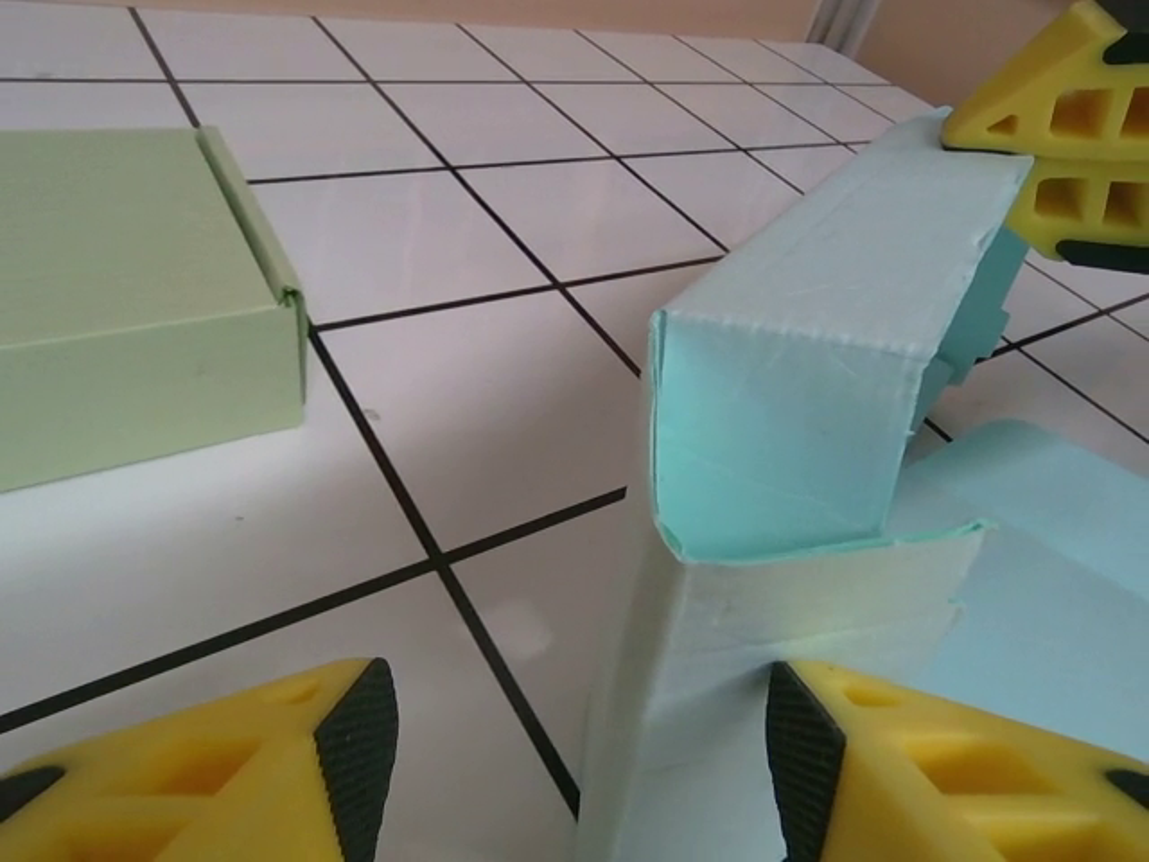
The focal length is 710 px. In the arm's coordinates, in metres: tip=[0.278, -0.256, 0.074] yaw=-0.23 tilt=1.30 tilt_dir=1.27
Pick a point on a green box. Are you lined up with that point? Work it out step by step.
Green box: at (153, 318)
Where the gripper would land if lowered vertically: (581, 693)
Gap right in the image: about -0.097 m
Gap up in the image: about 0.094 m
Image right, in the arm's axes = (cos(yaw), sin(yaw)) = (cos(-0.23), sin(-0.23)) = (0.974, -0.228)
Image up, in the arm's axes = (-sin(yaw), cos(yaw)) = (0.228, 0.974)
Move = gap right * image right + gap up * image up = -0.097 * (0.974, -0.228) + 0.094 * (0.228, 0.974) = (-0.073, 0.114) m
Target = tip + move = (0.278, -0.256) + (-0.073, 0.114) = (0.205, -0.142) m
Distance to move = sqrt((-0.073)^2 + 0.114^2) = 0.135 m
Lined up (within 0.02 m)? 0.135 >= 0.02, so no
